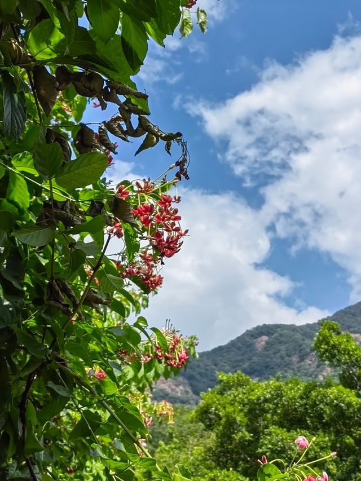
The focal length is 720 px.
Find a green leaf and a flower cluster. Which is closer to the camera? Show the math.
Green leaf: at (133, 42), depth ≈ 95.5 cm
Flower cluster: at (162, 224), depth ≈ 130.2 cm
Depths: 95.5 < 130.2
Answer: green leaf
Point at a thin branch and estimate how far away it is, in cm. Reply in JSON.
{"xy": [85, 290], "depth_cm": 110.5}
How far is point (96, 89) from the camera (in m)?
1.02
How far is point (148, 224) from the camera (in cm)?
128.9
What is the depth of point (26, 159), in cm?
116.1
